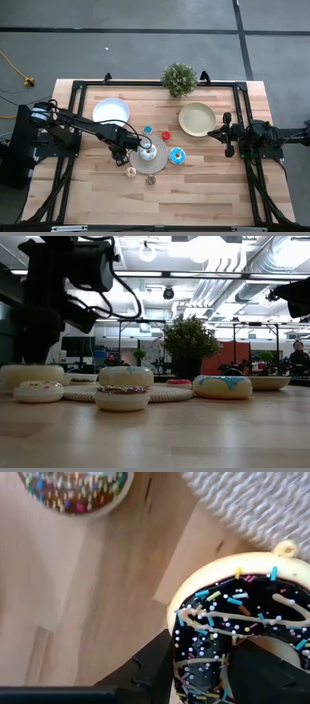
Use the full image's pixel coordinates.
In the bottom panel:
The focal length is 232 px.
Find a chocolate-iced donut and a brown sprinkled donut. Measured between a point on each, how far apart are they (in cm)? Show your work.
Chocolate-iced donut: pixel (265, 643), depth ≈ 8.7 cm
Brown sprinkled donut: pixel (75, 488), depth ≈ 8.2 cm
Gap in the image plane ≈ 9.0 cm
Depth gap = 8.7 − 8.2 = 0.5 cm
Distance = √(gap in the image plane² + depth gap²) = √(9.0² + 0.5²) = 9.0 cm
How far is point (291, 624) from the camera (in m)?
0.08
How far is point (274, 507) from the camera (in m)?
0.09
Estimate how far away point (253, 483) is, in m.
0.09
